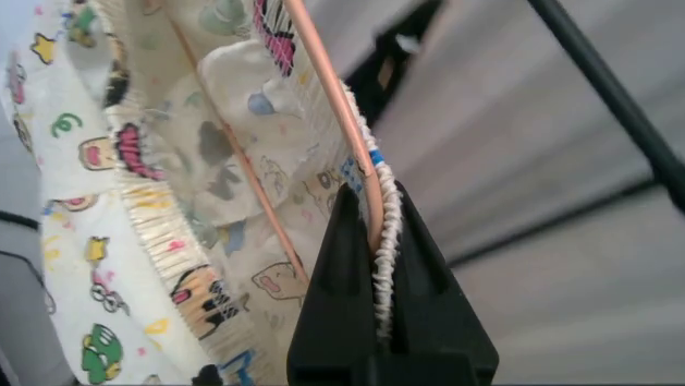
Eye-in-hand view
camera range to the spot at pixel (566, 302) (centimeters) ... 111.7
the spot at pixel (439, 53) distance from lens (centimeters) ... 109.8
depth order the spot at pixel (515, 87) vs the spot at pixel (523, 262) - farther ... spot at pixel (523, 262)
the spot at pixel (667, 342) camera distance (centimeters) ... 98.0
